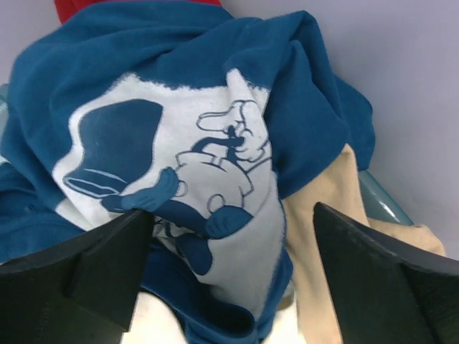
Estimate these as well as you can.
The along-axis distance from the fingertips to the white graphic at (215, 165) works out to 1.0 cm.
Laterally, the beige shirt at (307, 247) lies away from the gripper tips by 5.0 cm right.
